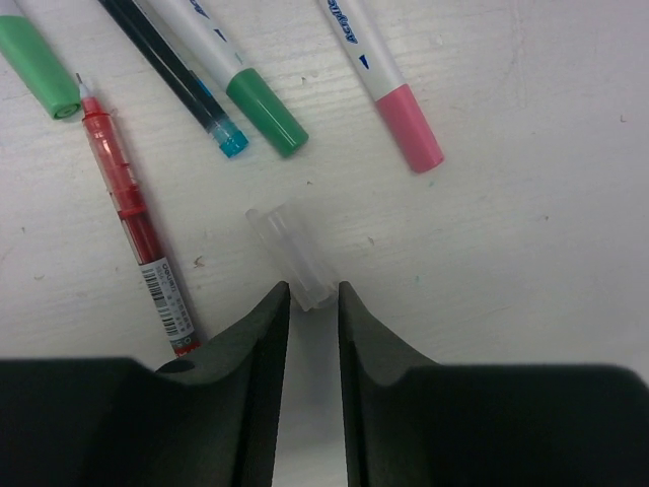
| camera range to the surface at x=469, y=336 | 164 millimetres |
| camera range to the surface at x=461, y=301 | 161 millimetres |
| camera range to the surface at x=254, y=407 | 88 millimetres |
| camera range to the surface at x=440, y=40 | 142 millimetres |
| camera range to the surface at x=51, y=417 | 32 millimetres |
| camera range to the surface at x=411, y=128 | 138 millimetres |
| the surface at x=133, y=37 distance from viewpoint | 127 millimetres |
